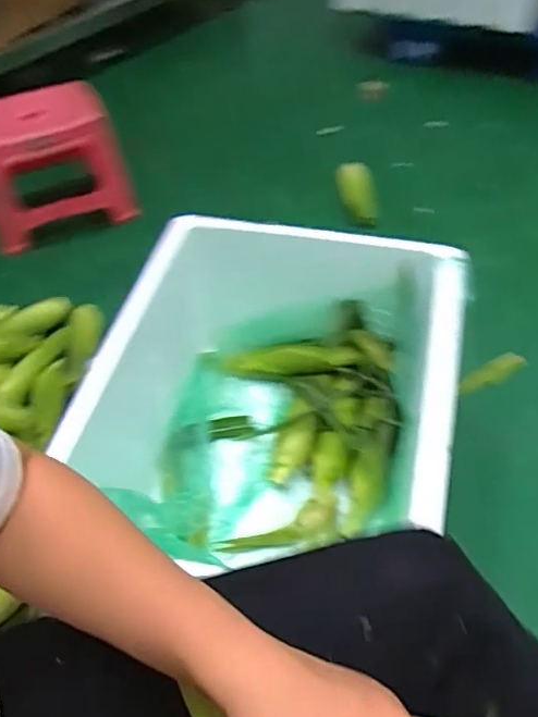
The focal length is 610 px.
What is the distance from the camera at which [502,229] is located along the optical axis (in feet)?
5.256

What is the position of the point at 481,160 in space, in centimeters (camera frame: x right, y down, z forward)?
(56.1, -51.7, 166.4)

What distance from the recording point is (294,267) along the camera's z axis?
102.0 centimetres

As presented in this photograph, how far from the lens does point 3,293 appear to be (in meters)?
1.619

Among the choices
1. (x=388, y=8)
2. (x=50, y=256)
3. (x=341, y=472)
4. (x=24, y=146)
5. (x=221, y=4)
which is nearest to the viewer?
(x=341, y=472)

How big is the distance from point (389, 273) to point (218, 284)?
0.291 metres

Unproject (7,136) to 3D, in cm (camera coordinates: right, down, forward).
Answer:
(-58.3, -49.0, 140.5)

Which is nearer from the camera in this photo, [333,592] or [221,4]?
[333,592]

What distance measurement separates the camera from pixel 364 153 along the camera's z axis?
174.0cm

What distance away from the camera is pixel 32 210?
1.467 metres

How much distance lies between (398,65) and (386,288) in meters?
1.457

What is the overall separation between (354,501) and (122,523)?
603 mm

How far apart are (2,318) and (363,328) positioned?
29.16 inches

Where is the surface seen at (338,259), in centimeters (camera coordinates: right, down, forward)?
(11.0, -15.5, 99.3)

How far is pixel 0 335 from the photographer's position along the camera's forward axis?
125.3 centimetres

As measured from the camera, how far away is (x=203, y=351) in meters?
1.172

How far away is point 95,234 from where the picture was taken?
156.9cm

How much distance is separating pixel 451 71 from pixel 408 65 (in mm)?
141

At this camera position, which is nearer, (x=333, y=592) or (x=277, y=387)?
(x=333, y=592)

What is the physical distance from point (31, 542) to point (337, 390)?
748 millimetres

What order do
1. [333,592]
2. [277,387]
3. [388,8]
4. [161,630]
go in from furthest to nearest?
1. [388,8]
2. [277,387]
3. [333,592]
4. [161,630]

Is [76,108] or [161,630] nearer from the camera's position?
[161,630]

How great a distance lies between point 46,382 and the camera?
1.166 m
